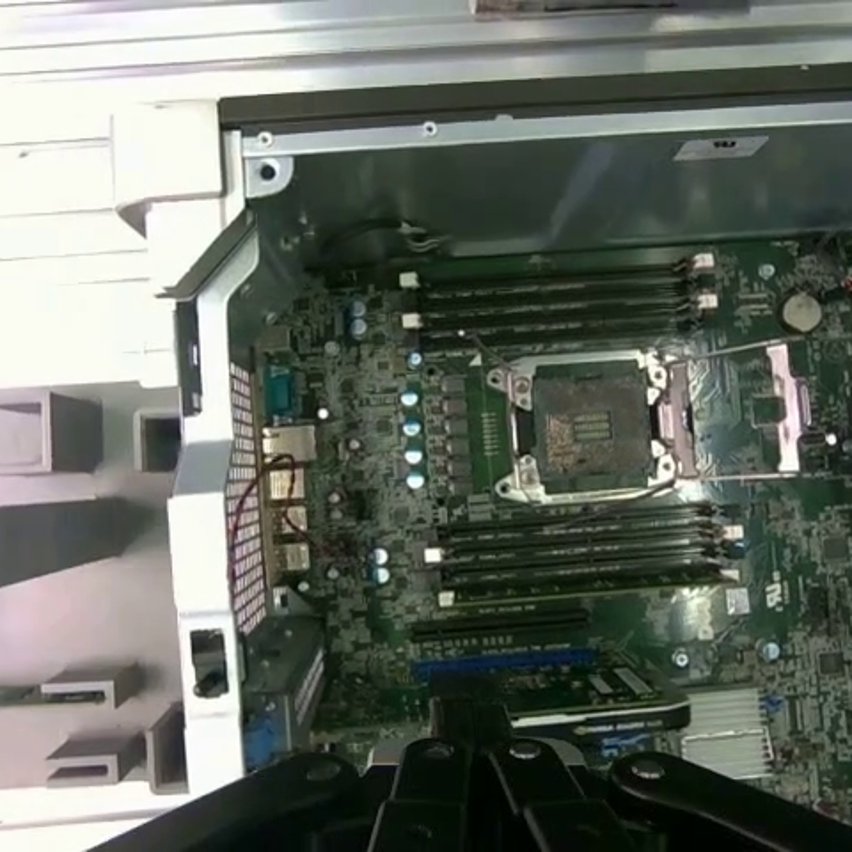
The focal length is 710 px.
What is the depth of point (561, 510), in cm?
35.8
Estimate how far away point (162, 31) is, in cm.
38.6
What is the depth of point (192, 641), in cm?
20.5
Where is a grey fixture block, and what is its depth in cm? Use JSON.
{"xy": [55, 433], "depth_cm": 33.3}
